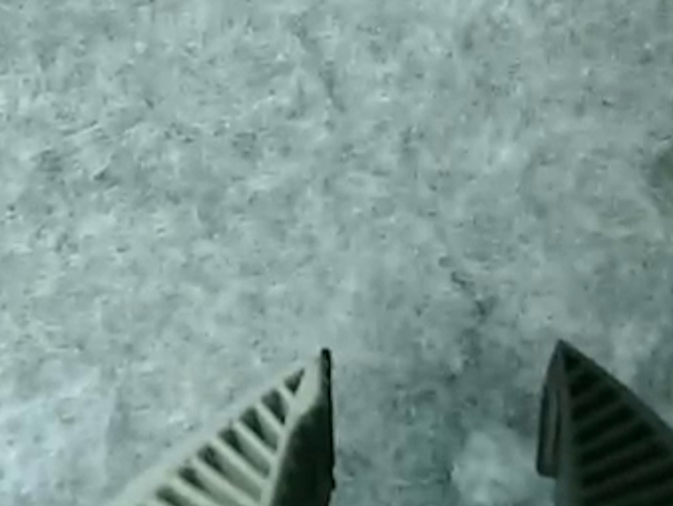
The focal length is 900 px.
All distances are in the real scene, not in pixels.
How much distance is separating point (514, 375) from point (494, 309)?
0.011 meters

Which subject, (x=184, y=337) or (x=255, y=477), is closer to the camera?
(x=255, y=477)

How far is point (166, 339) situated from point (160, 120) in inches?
1.48

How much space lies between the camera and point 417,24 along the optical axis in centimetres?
15.5

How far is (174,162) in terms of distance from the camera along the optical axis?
0.155 meters

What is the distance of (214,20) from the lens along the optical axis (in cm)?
16.0

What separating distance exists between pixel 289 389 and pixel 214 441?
0.047ft

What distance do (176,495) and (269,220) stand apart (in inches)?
2.28

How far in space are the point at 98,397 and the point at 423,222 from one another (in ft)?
0.194

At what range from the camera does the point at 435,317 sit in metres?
0.142

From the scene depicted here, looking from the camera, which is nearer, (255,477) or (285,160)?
(255,477)

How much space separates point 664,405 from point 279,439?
6.2 cm

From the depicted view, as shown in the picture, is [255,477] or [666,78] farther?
[666,78]

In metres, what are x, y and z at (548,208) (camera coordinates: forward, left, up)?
(0.143, -0.034, 0.007)

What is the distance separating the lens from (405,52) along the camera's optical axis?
0.504 feet

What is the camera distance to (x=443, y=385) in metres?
0.139

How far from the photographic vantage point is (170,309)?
5.89 inches

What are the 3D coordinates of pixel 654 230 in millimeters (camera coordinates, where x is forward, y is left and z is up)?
(140, -51, 4)

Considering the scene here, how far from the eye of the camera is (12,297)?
0.506 ft

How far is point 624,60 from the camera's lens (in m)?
0.148

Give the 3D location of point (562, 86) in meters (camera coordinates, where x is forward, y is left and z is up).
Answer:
(0.148, -0.038, 0.028)
